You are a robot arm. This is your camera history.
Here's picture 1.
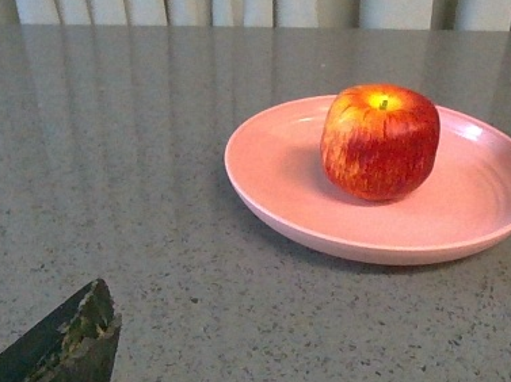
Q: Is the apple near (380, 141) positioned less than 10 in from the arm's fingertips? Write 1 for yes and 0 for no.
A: 1
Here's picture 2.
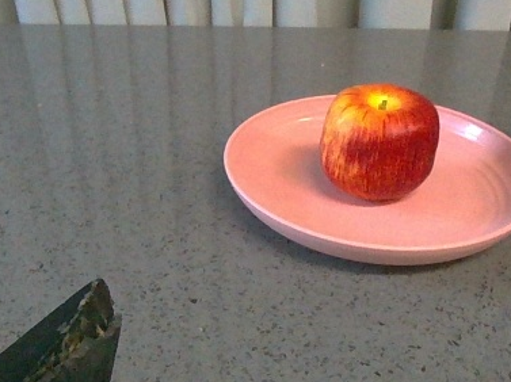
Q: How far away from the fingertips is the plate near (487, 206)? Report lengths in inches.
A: 10.1 in
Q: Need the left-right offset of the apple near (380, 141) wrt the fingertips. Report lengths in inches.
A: 1.8 in right
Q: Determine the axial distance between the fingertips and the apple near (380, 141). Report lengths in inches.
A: 7.5 in
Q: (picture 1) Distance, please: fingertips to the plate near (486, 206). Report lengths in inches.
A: 10.1 in
